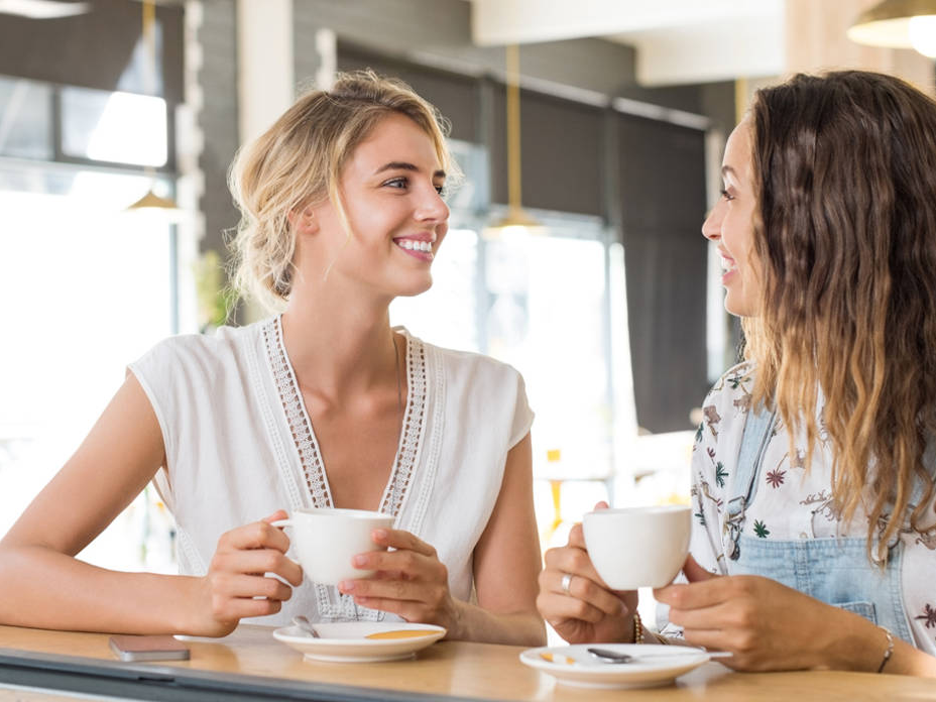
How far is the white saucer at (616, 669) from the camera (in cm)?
120.1
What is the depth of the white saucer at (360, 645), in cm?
133.0
